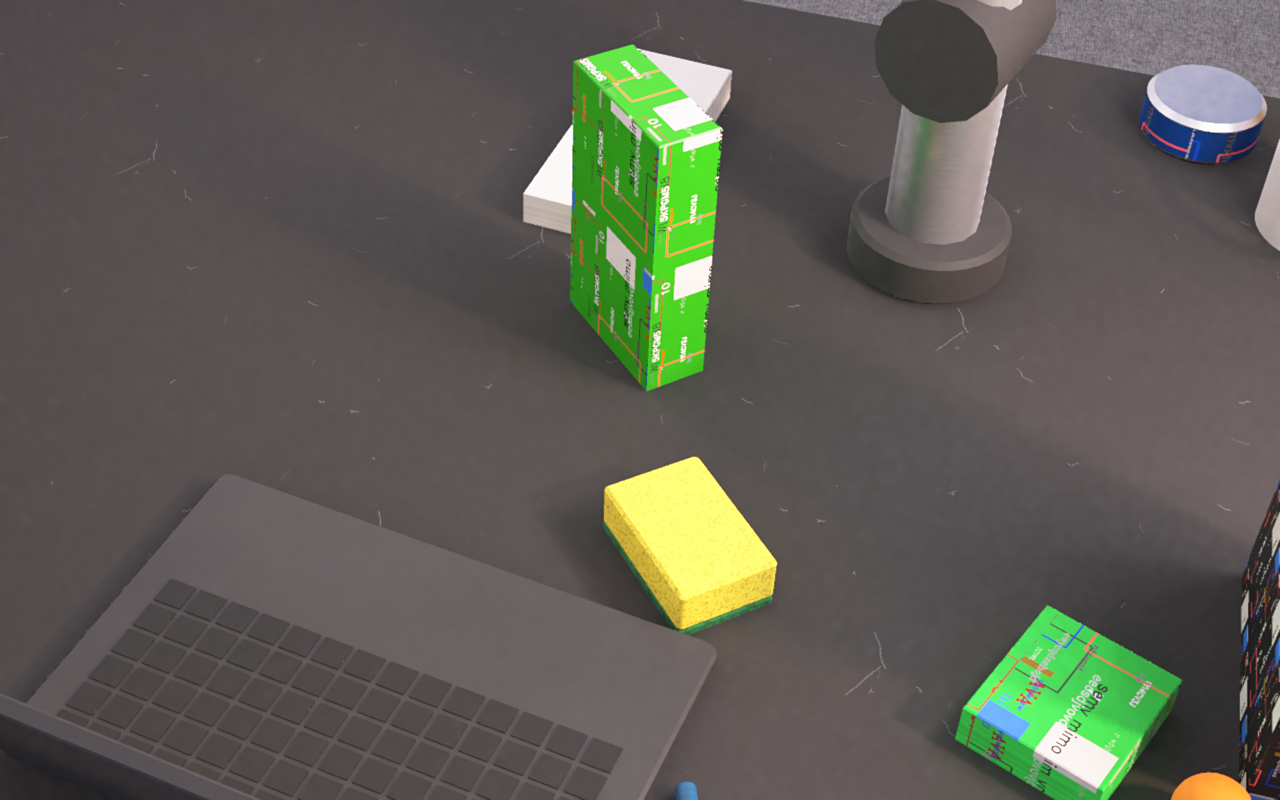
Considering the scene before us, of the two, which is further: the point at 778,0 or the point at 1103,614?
the point at 778,0

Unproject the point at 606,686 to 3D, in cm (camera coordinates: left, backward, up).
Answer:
(1.7, -92.6, -14.6)

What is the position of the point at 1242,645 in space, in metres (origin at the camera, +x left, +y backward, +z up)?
(-0.323, -0.972, -0.131)

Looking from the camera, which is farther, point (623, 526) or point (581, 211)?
point (581, 211)

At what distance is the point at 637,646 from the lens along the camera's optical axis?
94.6cm

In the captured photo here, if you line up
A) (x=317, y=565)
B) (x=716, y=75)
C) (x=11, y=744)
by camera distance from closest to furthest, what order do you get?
(x=11, y=744)
(x=317, y=565)
(x=716, y=75)

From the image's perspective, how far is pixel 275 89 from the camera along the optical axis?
133.1 cm

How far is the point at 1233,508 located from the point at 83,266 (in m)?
0.73

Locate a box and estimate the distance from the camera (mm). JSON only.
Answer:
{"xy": [642, 213], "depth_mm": 1029}

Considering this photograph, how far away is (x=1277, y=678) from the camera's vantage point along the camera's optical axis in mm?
870

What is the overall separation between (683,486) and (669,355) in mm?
120

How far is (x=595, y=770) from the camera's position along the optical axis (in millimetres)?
888

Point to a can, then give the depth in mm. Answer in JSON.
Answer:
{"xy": [1202, 114], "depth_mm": 1289}

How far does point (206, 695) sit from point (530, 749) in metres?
0.17

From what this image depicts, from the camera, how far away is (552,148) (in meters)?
1.29

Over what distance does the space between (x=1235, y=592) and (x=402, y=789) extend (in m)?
0.47

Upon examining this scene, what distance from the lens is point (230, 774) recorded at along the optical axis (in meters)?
0.88

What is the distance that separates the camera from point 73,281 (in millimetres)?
1163

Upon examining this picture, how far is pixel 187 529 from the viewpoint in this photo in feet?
3.26
